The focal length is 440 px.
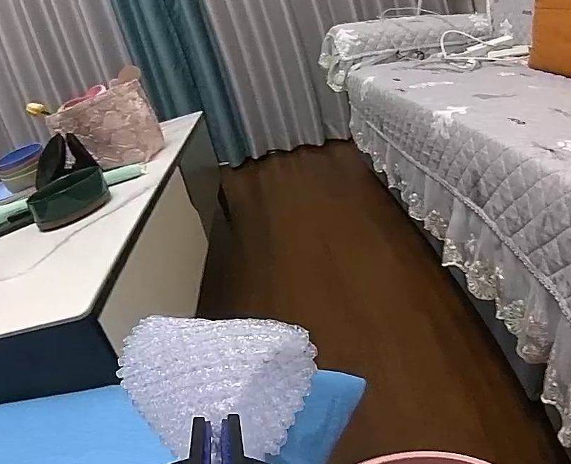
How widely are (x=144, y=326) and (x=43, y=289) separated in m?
0.355

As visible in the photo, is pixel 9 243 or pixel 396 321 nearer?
pixel 9 243

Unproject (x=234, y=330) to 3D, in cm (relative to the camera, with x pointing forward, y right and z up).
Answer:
(15.0, -1.8, -3.4)

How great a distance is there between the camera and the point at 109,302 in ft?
1.399

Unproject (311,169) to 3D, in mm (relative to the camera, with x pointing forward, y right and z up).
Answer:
(1917, 119, 274)

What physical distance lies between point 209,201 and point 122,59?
1.244 metres

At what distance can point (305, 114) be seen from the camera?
7.097ft

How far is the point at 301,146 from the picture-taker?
226.2 centimetres

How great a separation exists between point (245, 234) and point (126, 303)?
3.244 ft

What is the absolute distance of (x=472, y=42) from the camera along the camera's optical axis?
4.633 ft

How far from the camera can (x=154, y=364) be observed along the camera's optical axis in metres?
0.151

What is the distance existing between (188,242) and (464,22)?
1426 mm

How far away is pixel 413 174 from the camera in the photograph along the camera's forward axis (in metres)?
0.996

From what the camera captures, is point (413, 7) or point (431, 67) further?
point (413, 7)

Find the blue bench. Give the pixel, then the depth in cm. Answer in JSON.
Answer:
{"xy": [43, 450], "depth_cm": 34.4}

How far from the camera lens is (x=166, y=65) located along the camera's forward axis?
1.944 m

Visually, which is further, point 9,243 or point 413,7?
point 413,7

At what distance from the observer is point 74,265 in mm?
487
